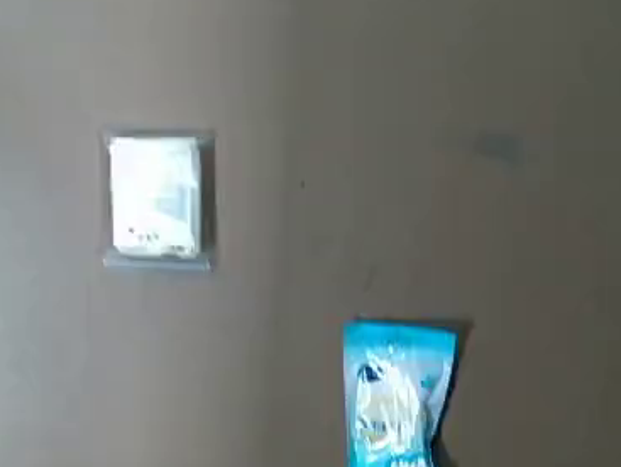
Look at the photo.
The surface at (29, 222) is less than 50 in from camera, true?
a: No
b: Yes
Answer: b
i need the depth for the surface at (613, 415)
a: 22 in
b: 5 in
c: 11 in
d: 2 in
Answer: a
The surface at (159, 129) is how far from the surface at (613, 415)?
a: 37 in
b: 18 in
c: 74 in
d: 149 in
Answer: b
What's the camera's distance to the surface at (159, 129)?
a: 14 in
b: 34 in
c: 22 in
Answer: c
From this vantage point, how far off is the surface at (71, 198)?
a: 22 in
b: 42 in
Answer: a
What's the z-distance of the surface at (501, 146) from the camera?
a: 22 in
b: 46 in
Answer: a
